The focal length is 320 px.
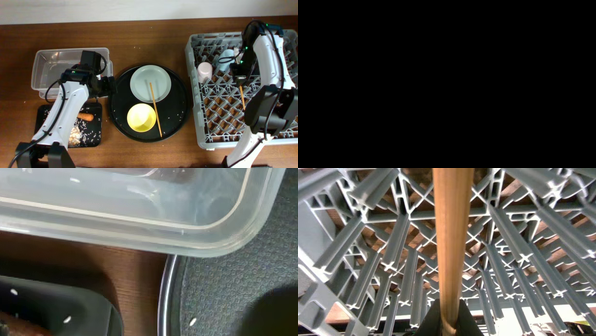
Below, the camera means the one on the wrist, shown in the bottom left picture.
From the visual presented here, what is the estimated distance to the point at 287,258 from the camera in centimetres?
20.7

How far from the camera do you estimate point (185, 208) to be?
0.627 ft

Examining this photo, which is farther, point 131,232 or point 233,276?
point 233,276

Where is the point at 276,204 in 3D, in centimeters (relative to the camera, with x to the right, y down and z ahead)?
(8.2, -3.0, 19.6)

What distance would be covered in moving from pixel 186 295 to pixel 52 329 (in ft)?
0.304

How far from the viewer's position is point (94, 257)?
0.684 feet

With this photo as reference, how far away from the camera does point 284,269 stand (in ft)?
0.686

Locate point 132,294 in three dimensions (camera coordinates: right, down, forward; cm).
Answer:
(-1.1, 2.8, 21.6)

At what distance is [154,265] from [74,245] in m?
0.054

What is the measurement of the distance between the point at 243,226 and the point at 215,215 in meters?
0.012

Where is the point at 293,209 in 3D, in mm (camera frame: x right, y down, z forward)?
(94, -28, 197)

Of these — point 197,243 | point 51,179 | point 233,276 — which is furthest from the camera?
point 233,276

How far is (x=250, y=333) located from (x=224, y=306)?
0.029 meters

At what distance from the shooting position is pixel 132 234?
0.104 meters

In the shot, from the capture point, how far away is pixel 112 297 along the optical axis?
8.54 inches

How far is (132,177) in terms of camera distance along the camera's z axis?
0.190m

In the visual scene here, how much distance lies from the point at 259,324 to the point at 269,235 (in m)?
0.064

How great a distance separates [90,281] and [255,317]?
0.379 feet

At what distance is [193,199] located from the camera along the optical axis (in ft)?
0.626

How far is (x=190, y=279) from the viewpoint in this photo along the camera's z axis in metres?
0.210

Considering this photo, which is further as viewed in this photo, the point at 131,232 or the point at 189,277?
the point at 189,277

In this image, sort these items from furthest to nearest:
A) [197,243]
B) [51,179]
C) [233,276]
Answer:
[233,276]
[51,179]
[197,243]

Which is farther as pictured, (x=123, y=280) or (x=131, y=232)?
(x=123, y=280)
